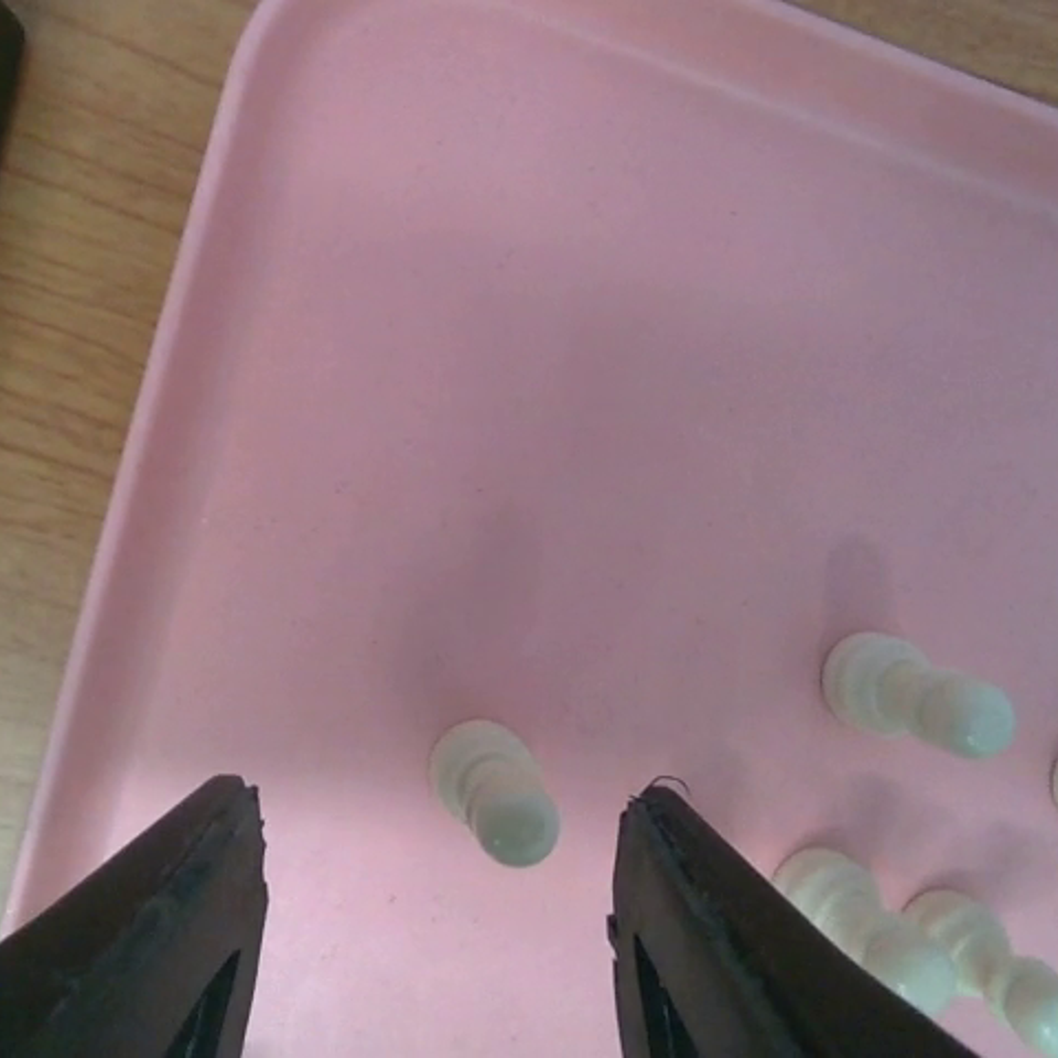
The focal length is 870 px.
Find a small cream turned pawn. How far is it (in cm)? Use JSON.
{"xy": [882, 684], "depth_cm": 13.2}
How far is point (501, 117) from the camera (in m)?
0.128
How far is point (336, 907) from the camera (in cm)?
13.3
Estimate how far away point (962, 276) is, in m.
0.139
